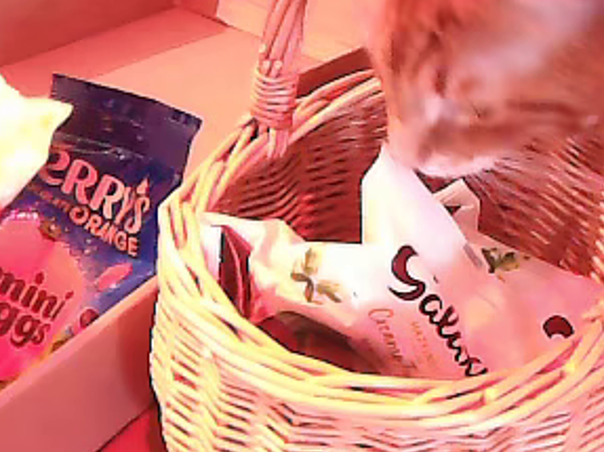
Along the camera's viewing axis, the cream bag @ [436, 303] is 32.9 cm out.
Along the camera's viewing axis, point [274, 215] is 40.6 cm out.
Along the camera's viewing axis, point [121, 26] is 63.3 cm out.
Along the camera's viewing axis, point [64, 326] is 40.5 cm out.
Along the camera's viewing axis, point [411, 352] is 33.0 cm out.
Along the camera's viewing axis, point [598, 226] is 41.4 cm out.
